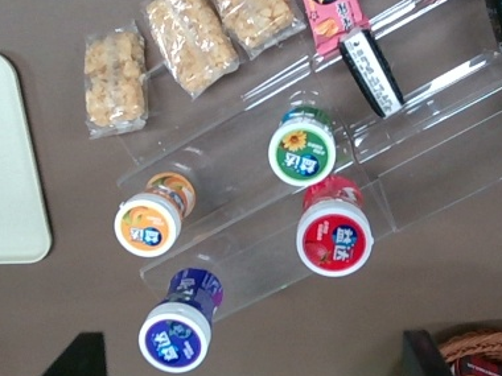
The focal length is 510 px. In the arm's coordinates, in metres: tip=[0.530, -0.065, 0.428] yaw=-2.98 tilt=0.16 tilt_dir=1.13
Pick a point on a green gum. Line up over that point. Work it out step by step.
Green gum: at (301, 152)
Spot straight below the gripper: (310, 141)
Gap right in the picture ≈ -0.008 m
Gap up in the picture ≈ -0.009 m
Picture right, in the arm's axes = (cos(yaw), sin(yaw)) = (cos(-2.98), sin(-2.98)) = (-0.987, -0.161)
Picture up, in the arm's axes = (-sin(yaw), cos(yaw)) = (0.161, -0.987)
Move = gap right * picture right + gap up * picture up = -0.008 * (-0.987, -0.161) + (-0.009) * (0.161, -0.987) = (0.006, 0.010) m
Goal = tip + move = (0.530, -0.065) + (0.006, 0.010) = (0.536, -0.055) m
Distance to move = sqrt(0.006^2 + 0.010^2) = 0.012 m
Lined up before moving (within 0.02 m)? 0.012 < 0.02, so yes
